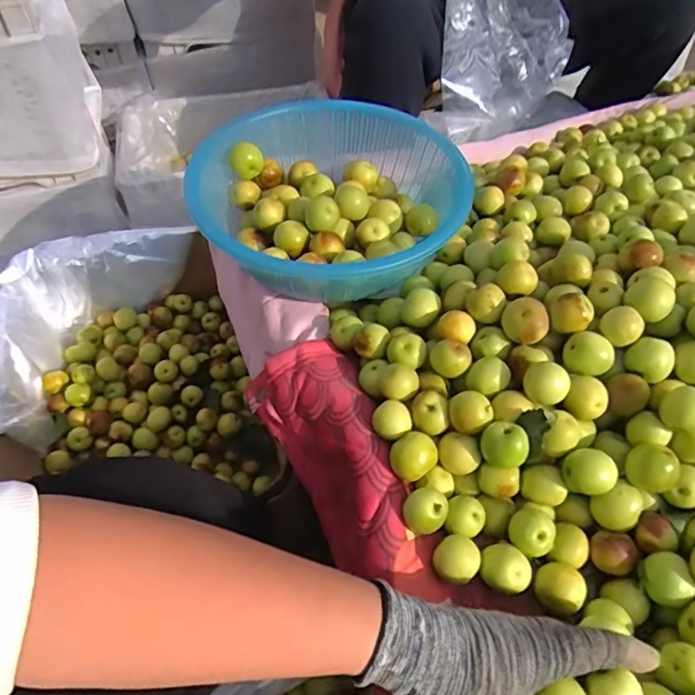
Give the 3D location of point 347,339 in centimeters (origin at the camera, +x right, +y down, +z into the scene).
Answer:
(0.0, -0.8, 49.8)

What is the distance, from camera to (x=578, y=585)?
0.374m

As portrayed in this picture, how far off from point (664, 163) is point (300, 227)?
0.455 metres

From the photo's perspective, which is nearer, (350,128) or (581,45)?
(350,128)

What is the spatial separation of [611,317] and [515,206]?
206mm

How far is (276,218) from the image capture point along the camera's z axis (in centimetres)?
54.4

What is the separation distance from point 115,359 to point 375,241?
546mm

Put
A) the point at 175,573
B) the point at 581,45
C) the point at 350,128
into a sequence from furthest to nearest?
the point at 581,45 > the point at 350,128 > the point at 175,573

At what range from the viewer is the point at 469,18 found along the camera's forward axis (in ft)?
2.706

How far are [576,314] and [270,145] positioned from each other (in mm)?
375

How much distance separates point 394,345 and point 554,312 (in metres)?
0.132

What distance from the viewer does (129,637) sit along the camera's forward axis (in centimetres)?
26.4

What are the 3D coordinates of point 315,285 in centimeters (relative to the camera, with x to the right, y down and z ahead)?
(-2.9, -5.6, 49.1)

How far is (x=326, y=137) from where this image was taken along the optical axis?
627 mm

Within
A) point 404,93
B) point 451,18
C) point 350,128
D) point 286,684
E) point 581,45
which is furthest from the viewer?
point 581,45

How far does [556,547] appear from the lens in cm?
40.3

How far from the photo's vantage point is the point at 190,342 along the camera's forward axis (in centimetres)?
89.6

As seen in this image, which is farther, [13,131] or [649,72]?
[649,72]

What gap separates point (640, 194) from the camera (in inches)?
23.29

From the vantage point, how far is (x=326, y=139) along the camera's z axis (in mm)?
628

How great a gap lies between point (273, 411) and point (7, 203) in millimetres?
796

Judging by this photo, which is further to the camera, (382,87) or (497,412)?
(382,87)

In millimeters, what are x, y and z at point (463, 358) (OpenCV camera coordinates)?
(95, 9, 443)
